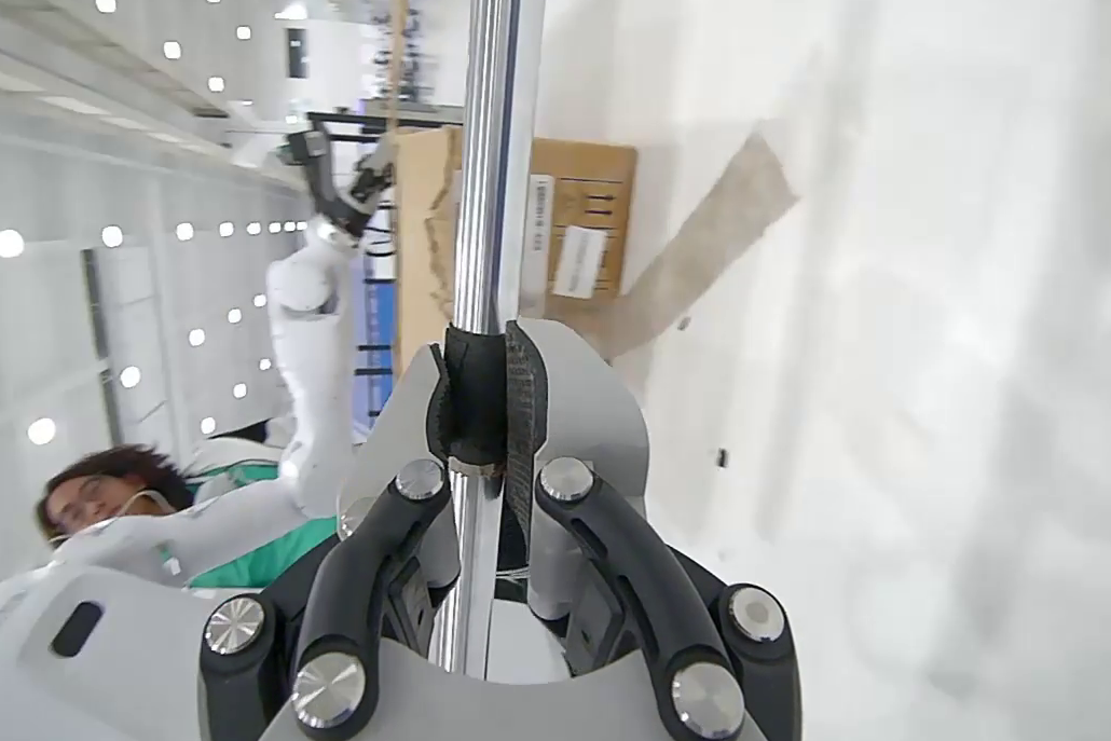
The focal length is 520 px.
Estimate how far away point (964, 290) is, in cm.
14.9
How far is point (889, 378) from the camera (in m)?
0.176
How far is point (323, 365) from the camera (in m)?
0.714
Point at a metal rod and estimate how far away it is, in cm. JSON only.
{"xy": [481, 260], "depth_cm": 11.6}
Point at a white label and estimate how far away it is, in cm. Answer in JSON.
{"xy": [581, 251], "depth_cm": 38.6}
